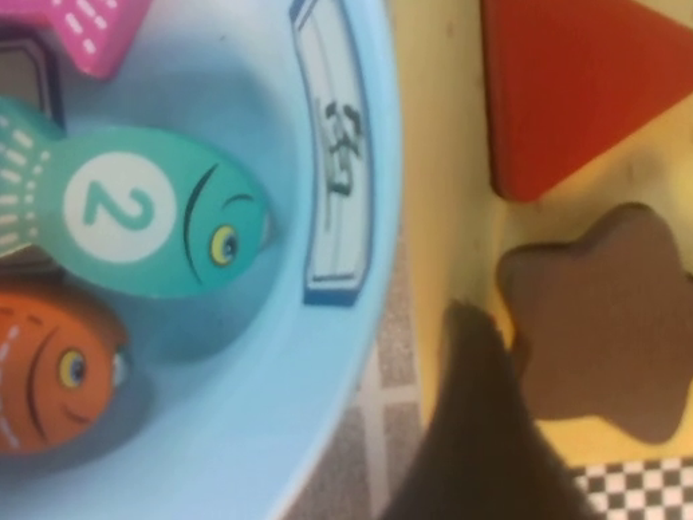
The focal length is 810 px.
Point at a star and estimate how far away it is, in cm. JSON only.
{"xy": [619, 329], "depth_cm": 11.6}
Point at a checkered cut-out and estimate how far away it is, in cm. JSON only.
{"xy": [682, 487], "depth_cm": 12.6}
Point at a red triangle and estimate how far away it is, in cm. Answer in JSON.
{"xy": [587, 65], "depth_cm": 11.2}
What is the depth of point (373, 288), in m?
0.08
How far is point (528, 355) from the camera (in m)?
0.12
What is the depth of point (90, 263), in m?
0.11
